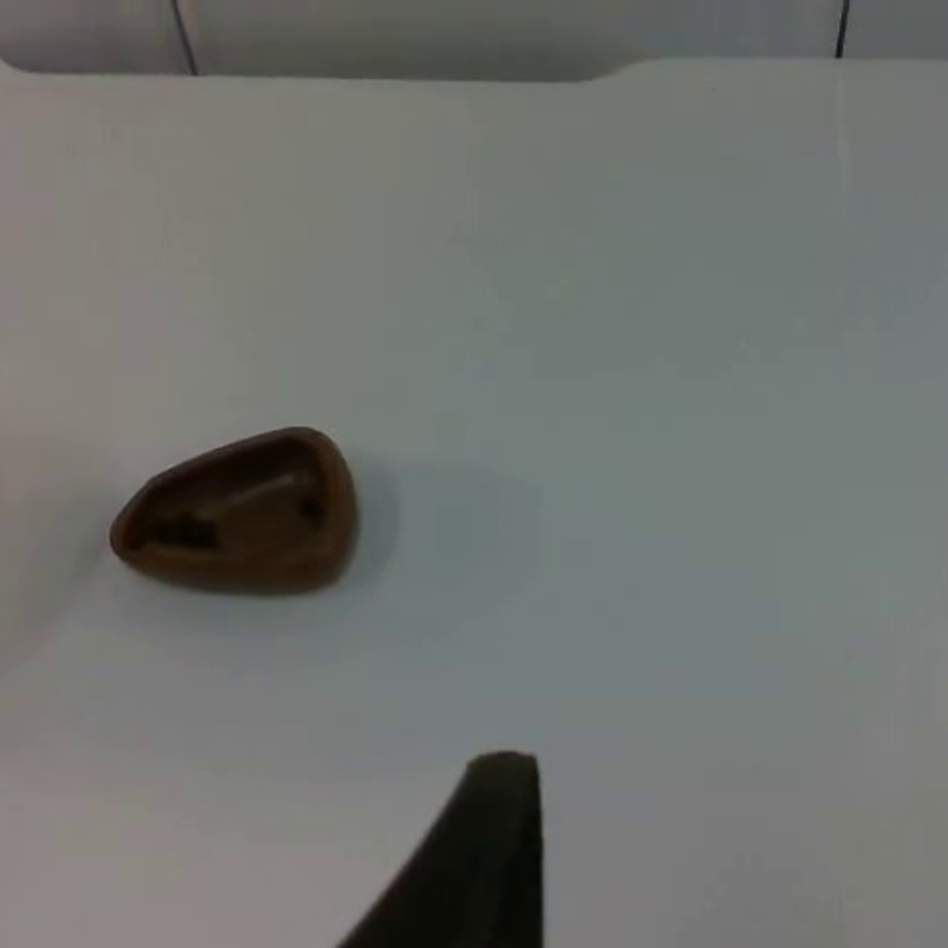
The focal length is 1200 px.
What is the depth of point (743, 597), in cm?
46.9
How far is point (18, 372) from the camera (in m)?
0.566
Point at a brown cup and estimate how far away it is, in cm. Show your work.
Location: (239, 514)
Edge pixels: (119, 554), (356, 495)
Apparent size = √((356 - 119)² + (554 - 495)²) = 244 px
Real size ≈ 9.3 cm
Distance = focal length · real size / apparent size = 1200 · 9.3 / 244 = 45.7 cm
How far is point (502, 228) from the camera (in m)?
0.627
